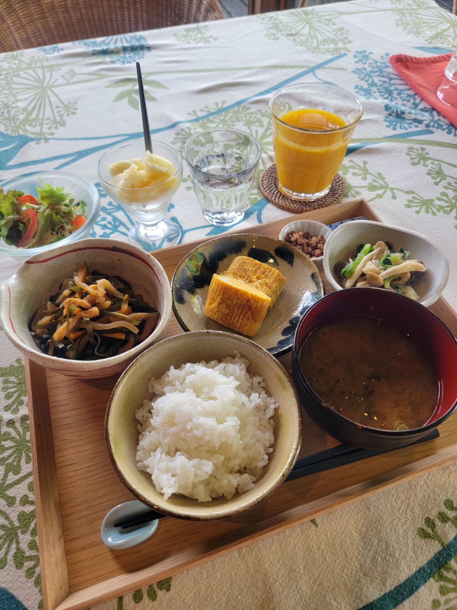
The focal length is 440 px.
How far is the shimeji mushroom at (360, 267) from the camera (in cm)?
37.9
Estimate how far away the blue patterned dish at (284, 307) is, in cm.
38.9
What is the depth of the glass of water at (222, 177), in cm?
47.4
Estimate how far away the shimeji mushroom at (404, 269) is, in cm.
37.3
